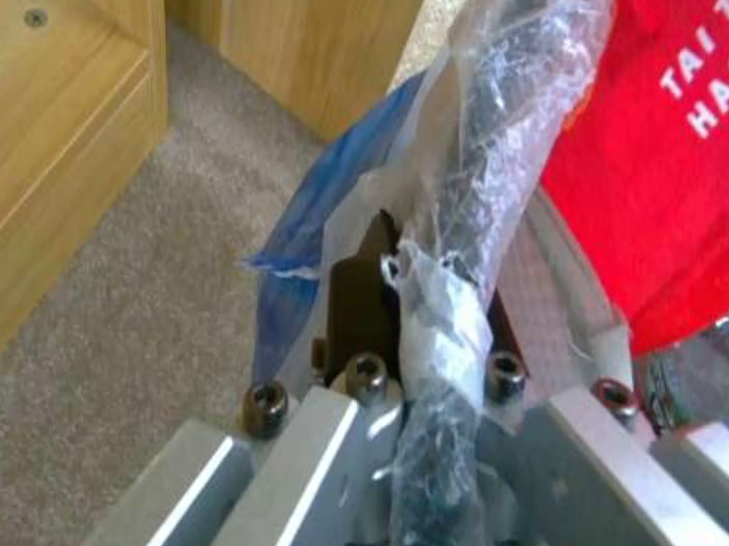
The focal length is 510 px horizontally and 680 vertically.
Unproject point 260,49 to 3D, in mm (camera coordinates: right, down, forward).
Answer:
(-88, -143, 423)

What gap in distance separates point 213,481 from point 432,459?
3.9cm

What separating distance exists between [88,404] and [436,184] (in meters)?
0.285

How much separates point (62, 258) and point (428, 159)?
303 millimetres

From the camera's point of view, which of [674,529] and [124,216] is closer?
[674,529]

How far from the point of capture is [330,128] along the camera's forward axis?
1.449 feet

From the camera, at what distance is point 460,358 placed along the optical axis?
0.099 metres

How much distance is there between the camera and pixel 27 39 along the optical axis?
12.97 inches

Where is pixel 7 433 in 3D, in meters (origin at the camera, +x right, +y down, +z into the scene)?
(-0.211, 0.071, 0.293)

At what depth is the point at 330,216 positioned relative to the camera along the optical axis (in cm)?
15.9

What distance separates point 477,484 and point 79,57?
0.352 m

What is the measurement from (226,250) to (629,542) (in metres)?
0.346

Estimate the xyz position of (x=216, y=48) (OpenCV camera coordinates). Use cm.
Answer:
(-13.4, -15.3, 44.9)

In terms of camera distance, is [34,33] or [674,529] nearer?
[674,529]

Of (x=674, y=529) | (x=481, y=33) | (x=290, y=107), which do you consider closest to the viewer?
(x=674, y=529)

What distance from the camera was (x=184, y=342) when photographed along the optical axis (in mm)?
346

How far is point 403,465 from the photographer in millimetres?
94

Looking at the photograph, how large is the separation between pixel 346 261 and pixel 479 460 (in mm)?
45

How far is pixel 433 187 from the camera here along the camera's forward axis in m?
0.117

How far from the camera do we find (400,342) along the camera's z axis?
0.345 feet

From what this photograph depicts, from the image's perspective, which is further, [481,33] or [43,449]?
[43,449]

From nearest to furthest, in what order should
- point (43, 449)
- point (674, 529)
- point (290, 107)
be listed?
point (674, 529) → point (43, 449) → point (290, 107)

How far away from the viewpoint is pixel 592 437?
78 millimetres
